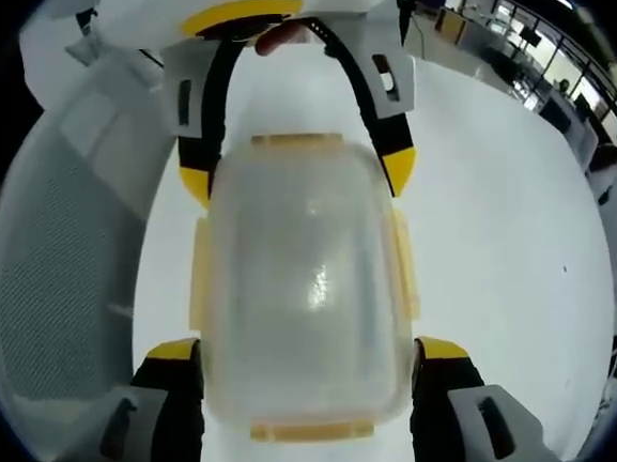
Q1. does point <324, 320> sit further than 0.06 metres away from the lens
True or false?
A1. True

Q2. How far away does point <325, 399> sit from the point where this was shot? Reply in plain English.
A2. I'd say 0.094 metres.

Q3. Identify whichever of point <187, 312> and point <303, 222> lies farther from the camera. Reply in plain English.
A3. I think point <187, 312>.

Q4. Is point <326, 379> more remote from the camera than point <434, 144>? True or false?
A4. False

